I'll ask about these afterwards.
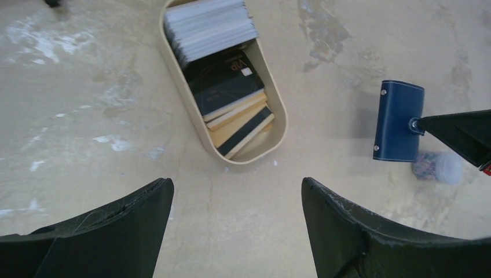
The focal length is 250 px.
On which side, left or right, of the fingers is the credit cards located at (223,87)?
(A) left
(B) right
A

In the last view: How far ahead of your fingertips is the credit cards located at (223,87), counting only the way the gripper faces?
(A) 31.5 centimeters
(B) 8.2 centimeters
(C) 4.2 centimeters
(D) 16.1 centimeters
D

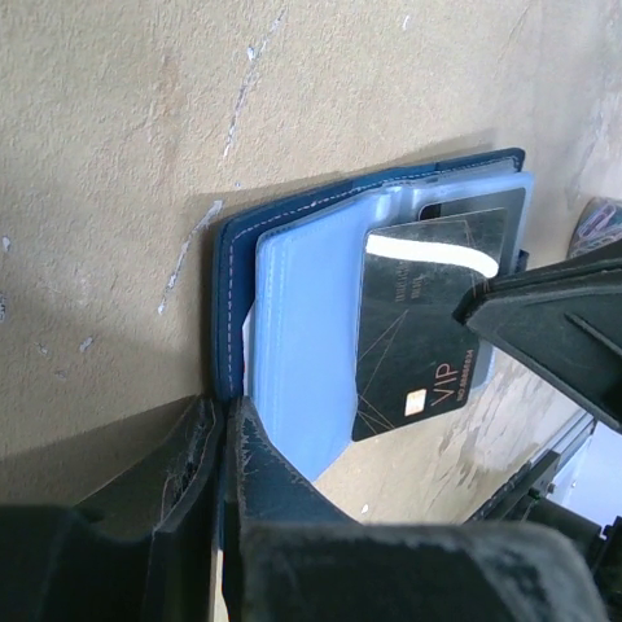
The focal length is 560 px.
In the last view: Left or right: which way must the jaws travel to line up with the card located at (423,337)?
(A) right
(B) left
A

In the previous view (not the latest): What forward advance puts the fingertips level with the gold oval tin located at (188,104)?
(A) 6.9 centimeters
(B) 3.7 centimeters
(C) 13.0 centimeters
C

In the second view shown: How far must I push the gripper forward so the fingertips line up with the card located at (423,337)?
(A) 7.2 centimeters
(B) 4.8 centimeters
B

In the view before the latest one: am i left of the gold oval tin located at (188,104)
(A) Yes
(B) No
B

